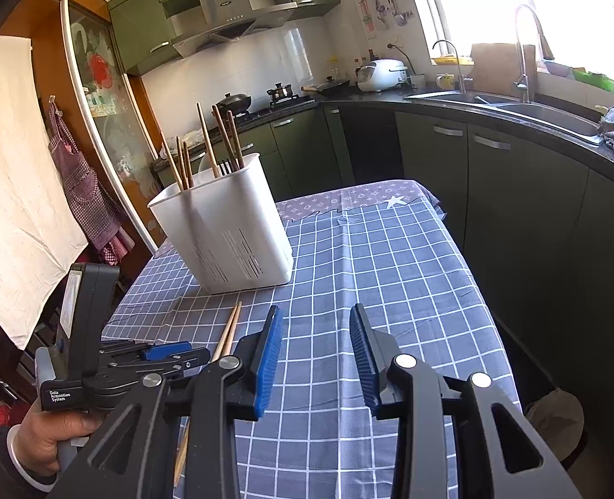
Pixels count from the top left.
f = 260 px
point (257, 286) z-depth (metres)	0.33
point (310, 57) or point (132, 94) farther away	point (310, 57)
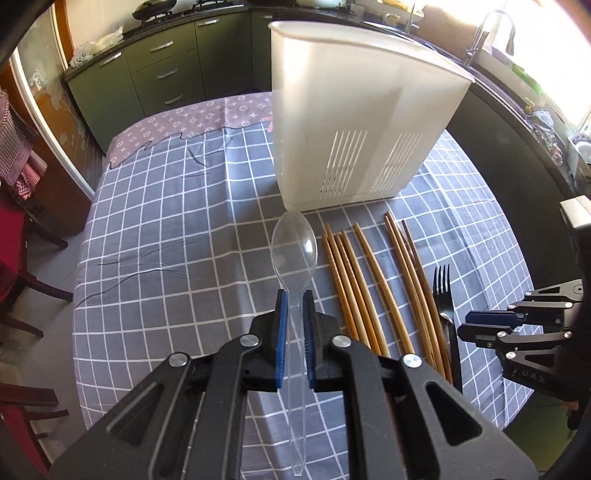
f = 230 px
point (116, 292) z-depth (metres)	0.16
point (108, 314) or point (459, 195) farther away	point (459, 195)
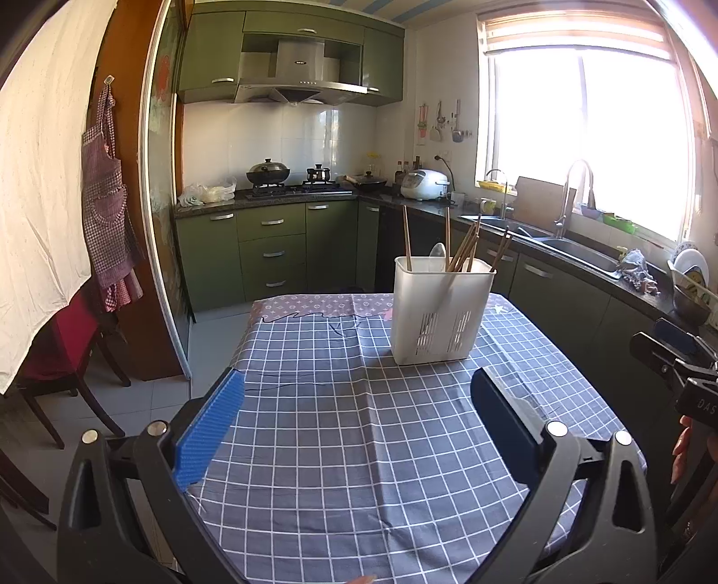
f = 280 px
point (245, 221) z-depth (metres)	1.60
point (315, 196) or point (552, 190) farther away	point (315, 196)
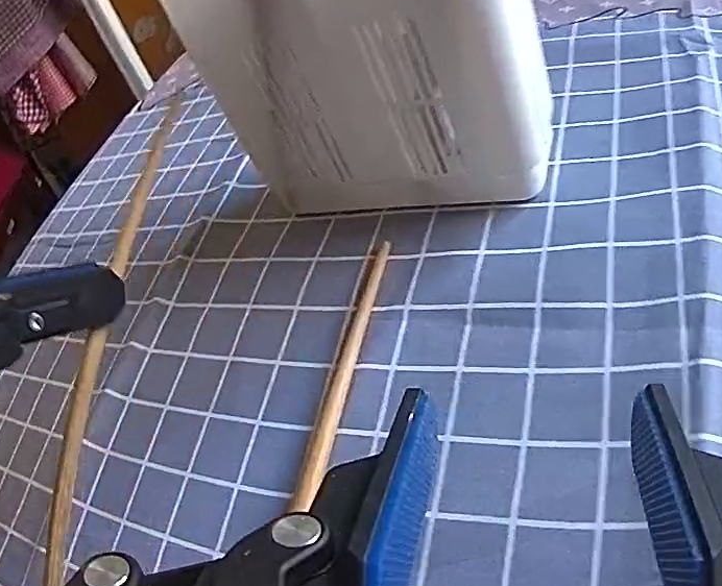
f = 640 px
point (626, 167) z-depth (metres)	0.25
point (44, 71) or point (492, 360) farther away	point (44, 71)
